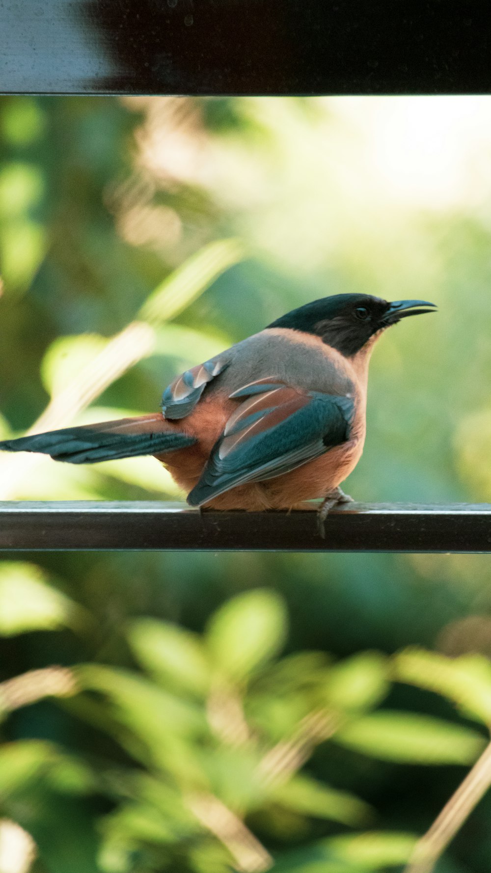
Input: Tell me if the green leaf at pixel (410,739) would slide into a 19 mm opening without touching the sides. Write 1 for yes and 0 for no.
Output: 0
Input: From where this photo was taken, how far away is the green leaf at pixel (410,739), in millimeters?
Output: 814 mm
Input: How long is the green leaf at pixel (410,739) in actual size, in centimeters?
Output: 9.0 cm
